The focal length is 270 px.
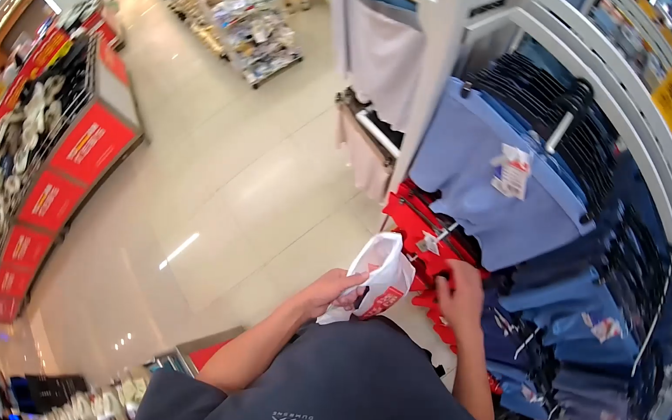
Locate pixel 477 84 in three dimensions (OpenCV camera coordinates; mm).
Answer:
(198, -170, 302)

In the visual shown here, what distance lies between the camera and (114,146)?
1.482 metres

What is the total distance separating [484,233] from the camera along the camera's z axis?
496mm

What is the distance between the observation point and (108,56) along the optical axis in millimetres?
1403

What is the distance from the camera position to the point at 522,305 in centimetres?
51.0

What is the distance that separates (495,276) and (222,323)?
1689mm

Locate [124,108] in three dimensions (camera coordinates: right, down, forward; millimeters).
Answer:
(-1527, -746, 1397)

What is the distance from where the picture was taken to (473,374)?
34.3 cm

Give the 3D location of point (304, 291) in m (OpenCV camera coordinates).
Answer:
(-0.052, 0.136, 0.432)

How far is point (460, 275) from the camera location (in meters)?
0.441

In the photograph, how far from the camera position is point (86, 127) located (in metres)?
1.168

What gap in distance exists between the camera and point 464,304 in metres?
0.406

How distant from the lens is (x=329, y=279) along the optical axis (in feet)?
1.506

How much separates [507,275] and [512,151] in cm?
39.9
